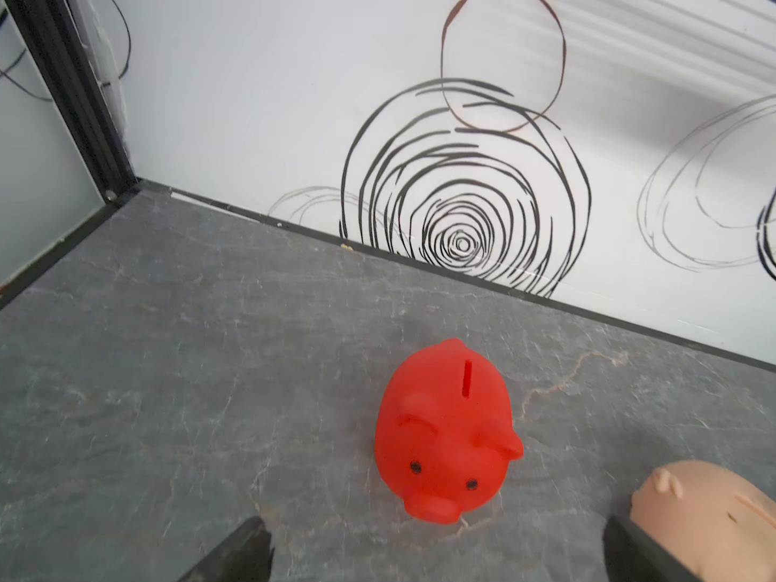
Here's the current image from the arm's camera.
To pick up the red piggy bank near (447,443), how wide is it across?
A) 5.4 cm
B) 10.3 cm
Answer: B
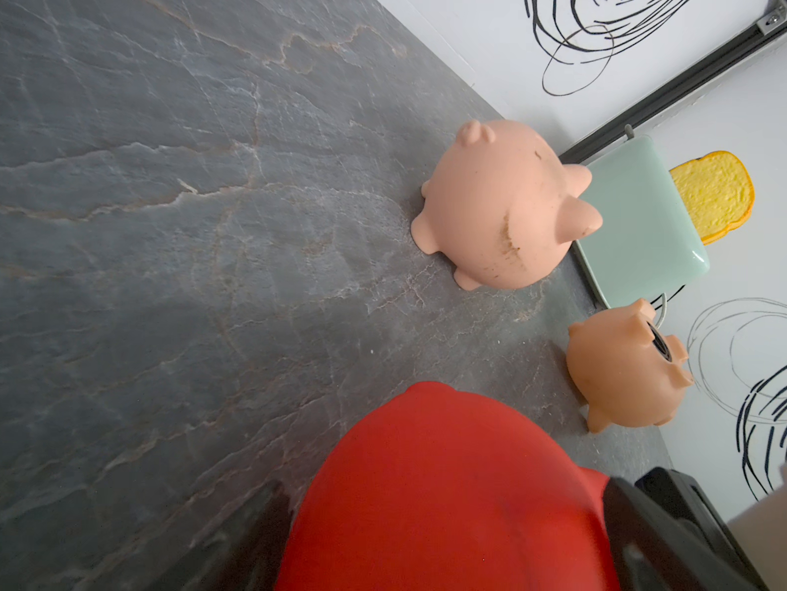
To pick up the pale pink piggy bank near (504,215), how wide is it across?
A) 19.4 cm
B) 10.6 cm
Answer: B
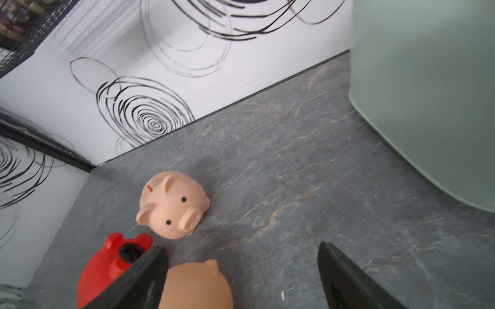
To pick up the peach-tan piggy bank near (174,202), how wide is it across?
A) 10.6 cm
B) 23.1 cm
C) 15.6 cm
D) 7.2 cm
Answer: A
